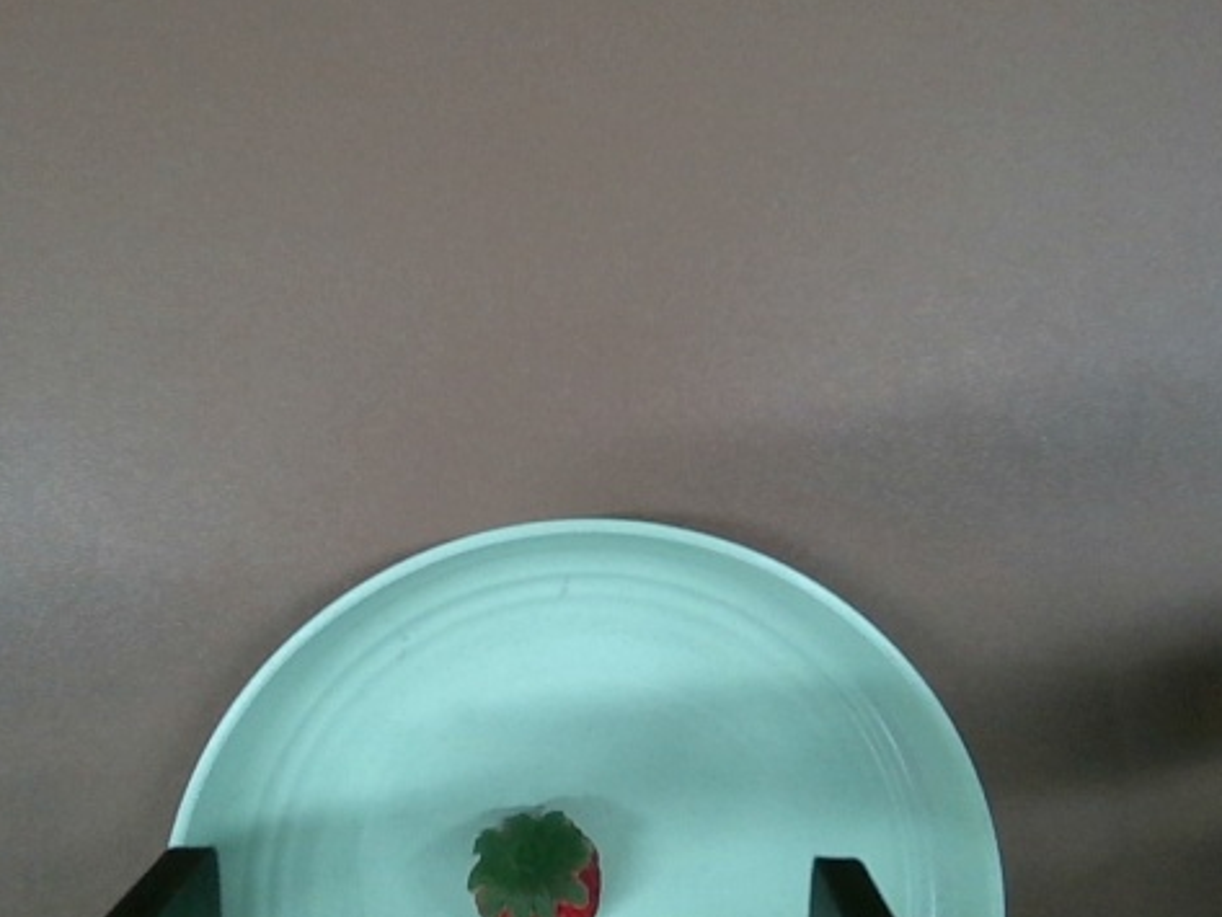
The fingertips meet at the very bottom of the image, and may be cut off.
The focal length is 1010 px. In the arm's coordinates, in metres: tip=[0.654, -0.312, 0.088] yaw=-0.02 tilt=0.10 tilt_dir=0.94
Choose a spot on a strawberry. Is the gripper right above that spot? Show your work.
Strawberry: at (533, 882)
Spot straight below the gripper: (518, 778)
Gap right in the picture ≈ 0.003 m
Gap up in the picture ≈ -0.018 m
Picture right, in the arm's axes = (cos(yaw), sin(yaw)) = (cos(-0.02), sin(-0.02)) = (1.000, -0.020)
Picture up, in the arm's axes = (-sin(yaw), cos(yaw)) = (0.020, 1.000)
Move = gap right * picture right + gap up * picture up = 0.003 * (1.000, -0.020) + (-0.018) * (0.020, 1.000) = (0.003, -0.018) m
Goal = tip + move = (0.654, -0.312) + (0.003, -0.018) = (0.657, -0.330) m
Distance to move = sqrt(0.003^2 + (-0.018)^2) = 0.018 m
Lined up (within 0.02 m)? 0.018 < 0.02, so yes
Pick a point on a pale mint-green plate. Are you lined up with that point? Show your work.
Pale mint-green plate: at (642, 678)
Spot straight below the gripper: (518, 778)
Gap right in the picture ≈ 0.032 m
Gap up in the picture ≈ 0.025 m
Picture right, in the arm's axes = (cos(yaw), sin(yaw)) = (cos(-0.02), sin(-0.02)) = (1.000, -0.020)
Picture up, in the arm's axes = (-sin(yaw), cos(yaw)) = (0.020, 1.000)
Move = gap right * picture right + gap up * picture up = 0.032 * (1.000, -0.020) + 0.025 * (0.020, 1.000) = (0.033, 0.024) m
Goal = tip + move = (0.654, -0.312) + (0.033, 0.024) = (0.687, -0.288) m
Distance to move = sqrt(0.033^2 + 0.024^2) = 0.041 m
Lined up (within 0.02 m)? 0.041 >= 0.02, so no
